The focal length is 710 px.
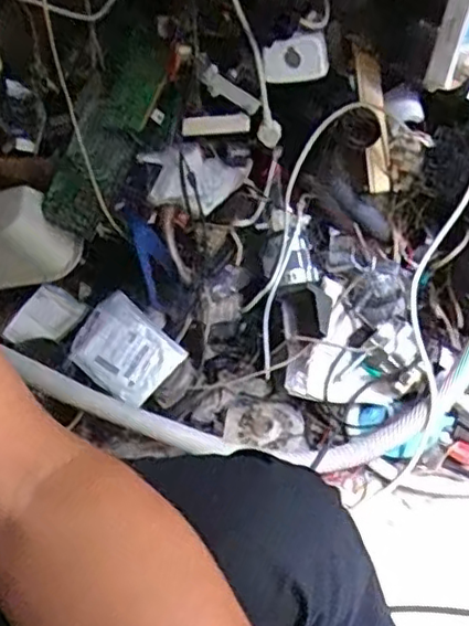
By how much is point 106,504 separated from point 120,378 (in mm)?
723

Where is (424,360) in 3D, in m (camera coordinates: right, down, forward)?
(0.277, 0.069, 1.023)

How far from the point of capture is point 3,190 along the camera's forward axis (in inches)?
40.35

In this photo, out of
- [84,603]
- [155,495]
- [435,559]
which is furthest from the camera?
[435,559]

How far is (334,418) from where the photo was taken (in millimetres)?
1038

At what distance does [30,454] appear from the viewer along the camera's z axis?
0.351 m

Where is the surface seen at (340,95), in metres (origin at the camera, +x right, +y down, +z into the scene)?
(0.154, -0.316, 1.026)

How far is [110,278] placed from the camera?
109.9 centimetres

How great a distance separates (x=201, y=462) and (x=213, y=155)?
2.363ft

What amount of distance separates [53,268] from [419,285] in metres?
0.558

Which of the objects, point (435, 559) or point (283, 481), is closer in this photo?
point (283, 481)

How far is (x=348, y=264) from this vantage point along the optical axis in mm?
1098

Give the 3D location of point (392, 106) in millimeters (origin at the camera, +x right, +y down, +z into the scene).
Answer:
(231, -302, 1032)

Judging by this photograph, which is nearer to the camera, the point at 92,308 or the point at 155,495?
the point at 155,495

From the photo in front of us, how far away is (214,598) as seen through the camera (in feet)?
1.095

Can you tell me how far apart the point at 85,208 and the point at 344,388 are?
46.1cm

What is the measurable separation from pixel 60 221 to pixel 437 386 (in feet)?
1.956

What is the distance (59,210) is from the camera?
1.027 meters

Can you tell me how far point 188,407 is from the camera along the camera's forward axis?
41.94 inches

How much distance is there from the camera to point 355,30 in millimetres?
1125

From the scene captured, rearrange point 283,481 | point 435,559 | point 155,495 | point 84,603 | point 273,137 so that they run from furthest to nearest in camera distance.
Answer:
point 273,137, point 435,559, point 283,481, point 155,495, point 84,603

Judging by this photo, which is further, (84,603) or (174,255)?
(174,255)

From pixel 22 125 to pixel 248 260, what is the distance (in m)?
0.384
